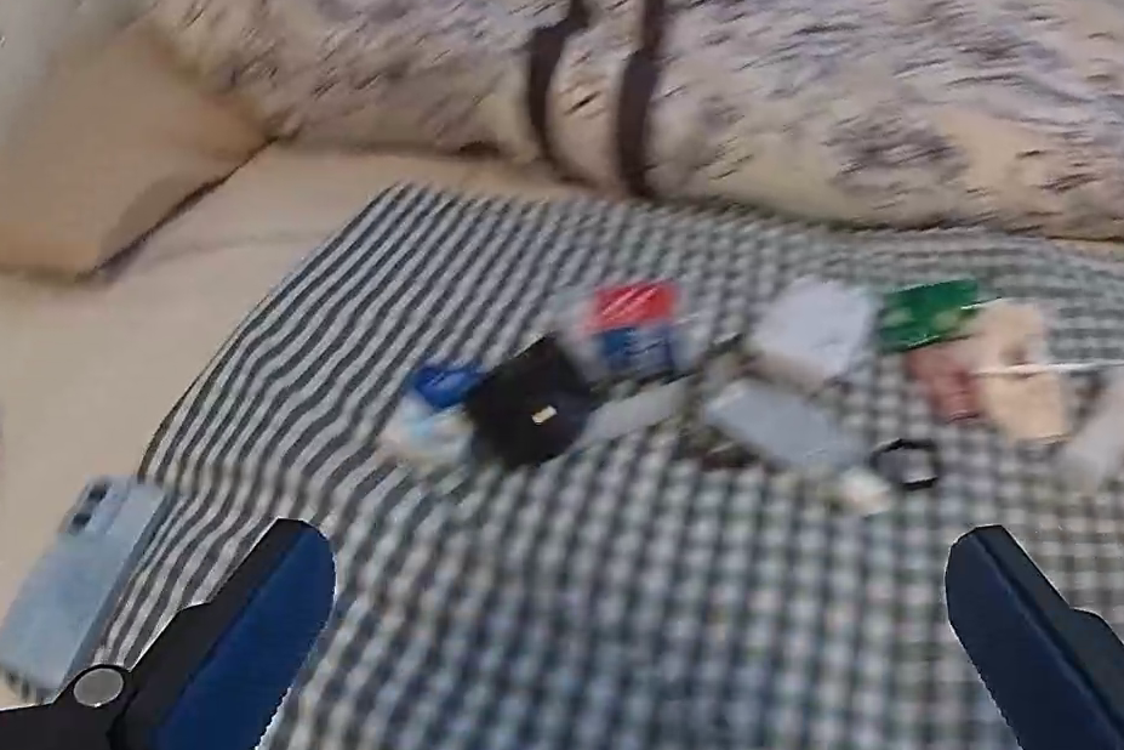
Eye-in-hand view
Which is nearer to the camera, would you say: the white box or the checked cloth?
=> the checked cloth
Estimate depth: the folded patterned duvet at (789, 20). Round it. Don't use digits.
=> twenty-nine inches
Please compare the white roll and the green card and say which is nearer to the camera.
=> the white roll
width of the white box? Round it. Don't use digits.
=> three inches
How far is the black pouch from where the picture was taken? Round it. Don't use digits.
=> sixteen inches
